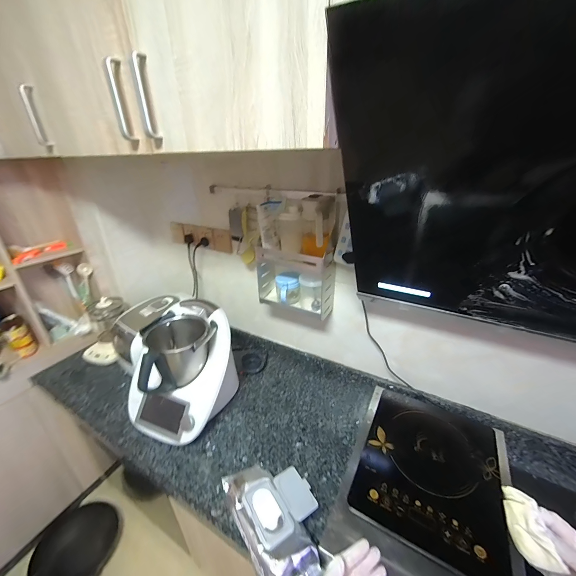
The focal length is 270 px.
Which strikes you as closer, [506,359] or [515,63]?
[515,63]

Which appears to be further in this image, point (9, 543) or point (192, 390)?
point (9, 543)

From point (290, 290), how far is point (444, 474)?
1.941ft

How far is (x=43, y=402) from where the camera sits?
112.8cm

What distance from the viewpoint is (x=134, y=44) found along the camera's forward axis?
477 millimetres

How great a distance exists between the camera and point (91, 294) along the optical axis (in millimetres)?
1234

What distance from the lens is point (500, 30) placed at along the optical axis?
59.8cm

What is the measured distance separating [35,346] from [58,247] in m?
0.413

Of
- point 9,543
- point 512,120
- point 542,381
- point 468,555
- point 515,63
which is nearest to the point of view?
point 468,555

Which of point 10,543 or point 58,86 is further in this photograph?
point 10,543

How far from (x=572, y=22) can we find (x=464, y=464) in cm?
83.6

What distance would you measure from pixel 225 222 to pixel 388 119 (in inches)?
30.19

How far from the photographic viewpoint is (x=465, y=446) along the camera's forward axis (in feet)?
2.113

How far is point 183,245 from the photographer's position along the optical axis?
1.145m

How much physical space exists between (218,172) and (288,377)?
30.28 inches

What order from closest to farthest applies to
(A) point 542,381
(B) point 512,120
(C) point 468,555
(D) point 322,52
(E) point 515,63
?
1. (D) point 322,52
2. (C) point 468,555
3. (E) point 515,63
4. (B) point 512,120
5. (A) point 542,381

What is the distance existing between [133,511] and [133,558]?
6.75 inches

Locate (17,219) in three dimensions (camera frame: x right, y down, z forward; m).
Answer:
(-1.056, -0.269, 1.061)

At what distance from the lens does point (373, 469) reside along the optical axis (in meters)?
0.603

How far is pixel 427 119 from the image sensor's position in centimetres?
94.4

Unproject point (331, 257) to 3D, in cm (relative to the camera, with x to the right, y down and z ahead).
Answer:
(12.8, -9.0, 80.4)

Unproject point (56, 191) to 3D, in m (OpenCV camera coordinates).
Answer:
(-0.913, -0.382, 1.071)

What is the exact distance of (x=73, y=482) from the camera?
1278 mm
